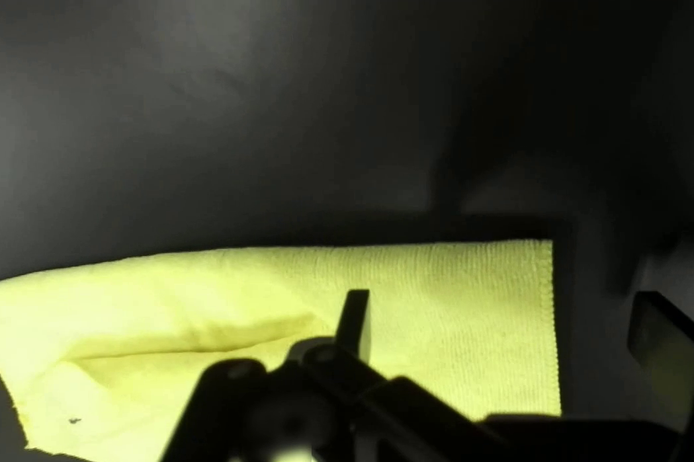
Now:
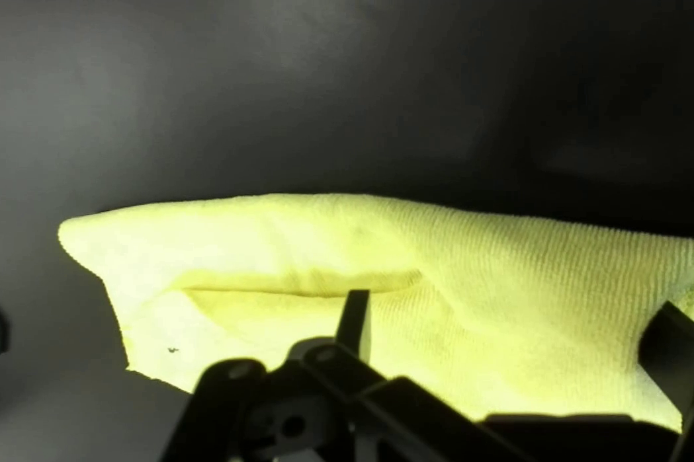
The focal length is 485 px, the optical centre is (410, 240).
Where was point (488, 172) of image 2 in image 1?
[358, 219]
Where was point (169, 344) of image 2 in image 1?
[69, 415]
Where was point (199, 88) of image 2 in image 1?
[74, 155]
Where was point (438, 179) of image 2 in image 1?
[315, 227]
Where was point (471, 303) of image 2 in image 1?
hidden
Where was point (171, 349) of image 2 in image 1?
[72, 420]
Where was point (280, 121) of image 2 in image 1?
[160, 183]
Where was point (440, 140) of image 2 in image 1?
[311, 192]
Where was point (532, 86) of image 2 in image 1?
[383, 142]
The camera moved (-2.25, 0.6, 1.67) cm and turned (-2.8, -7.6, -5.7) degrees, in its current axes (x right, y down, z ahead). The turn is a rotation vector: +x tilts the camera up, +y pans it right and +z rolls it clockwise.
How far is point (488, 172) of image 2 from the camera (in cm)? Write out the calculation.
In image 1: (358, 219)
Lens distortion: small
With the camera's turn undone = (358, 219) rotated by (2.8, 7.6, 5.7) degrees = (426, 193)
Disparity in x = 426 − 488 = -62 px
Pixels from centre = 426 − 410 = 16 px
Depth = (focal length × move right − pixels from centre × move ahead) / disparity = (485 × (-2.25) − 16 × 1.67) / (-62) = (-1091.25 − 26.72) / (-62) = -1117.97 / (-62) = 18.0 cm
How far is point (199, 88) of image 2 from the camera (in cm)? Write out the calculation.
In image 1: (74, 155)
Lens distortion: small
With the camera's turn undone = (74, 155) rotated by (2.8, 7.6, 5.7) degrees = (169, 110)
Disparity in x = 169 − 199 = -30 px
Pixels from centre = 169 − 410 = -241 px
Depth = (focal length × move right − pixels from centre × move ahead) / disparity = (485 × (-2.25) − (-241) × 1.67) / (-30) = (-1091.25 − (-402.47)) / (-30) = -688.78 / (-30) = 23.0 cm
